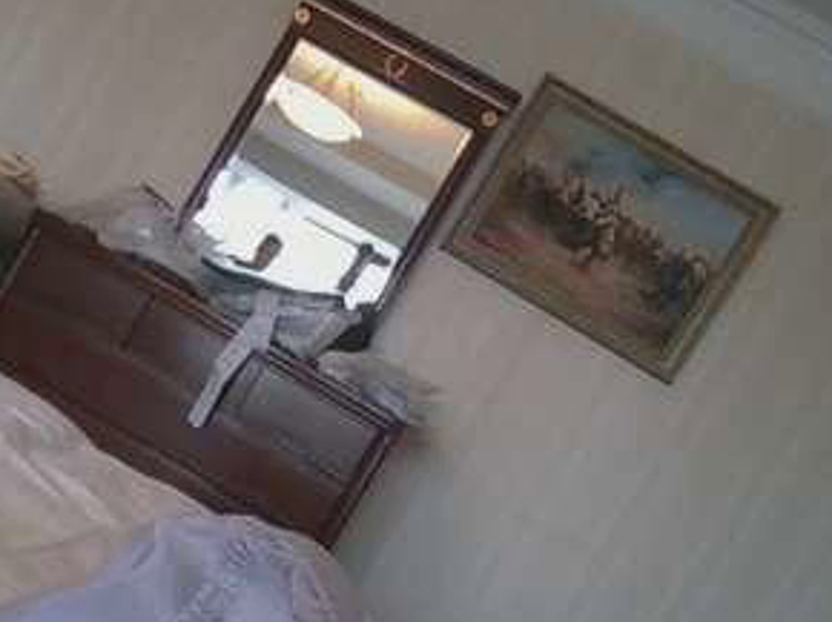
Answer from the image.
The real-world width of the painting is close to 0.79 meters.
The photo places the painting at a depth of 3.39 meters.
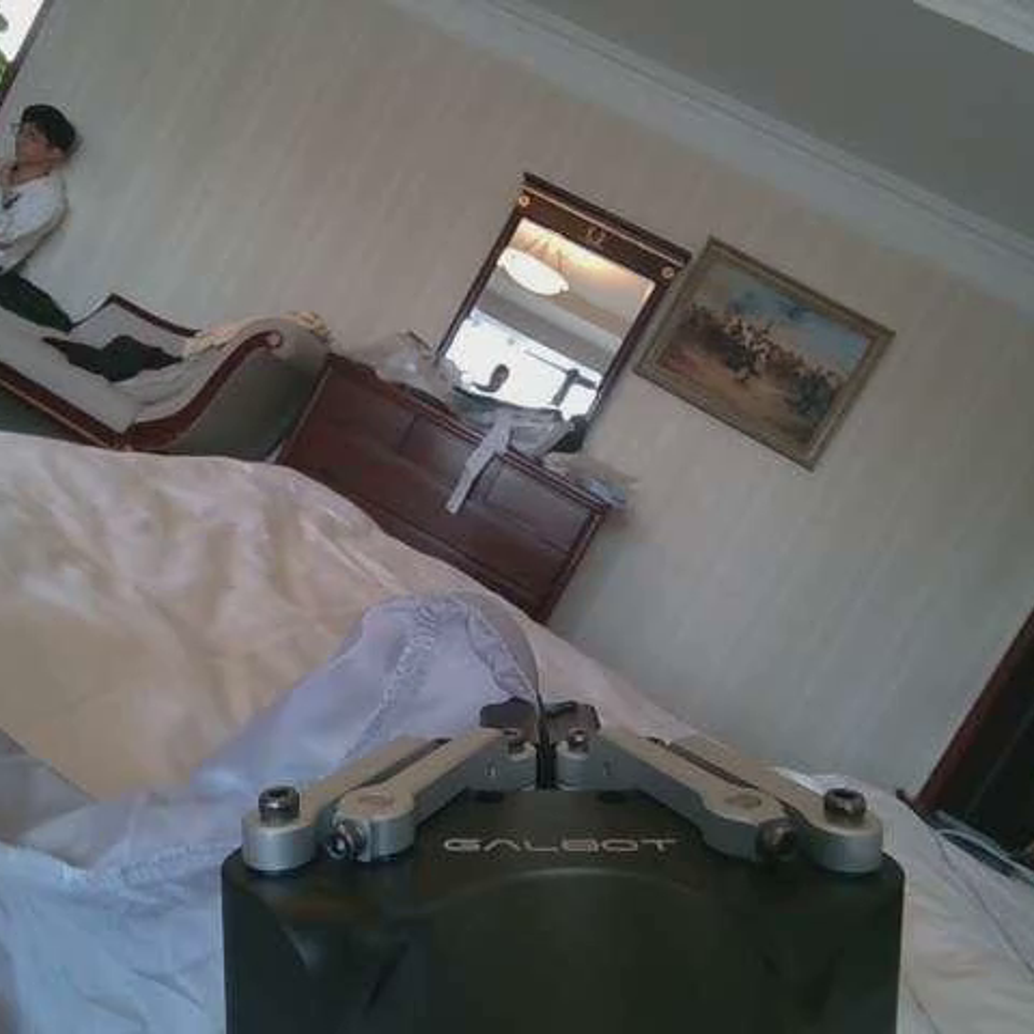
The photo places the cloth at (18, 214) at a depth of 3.61 meters.
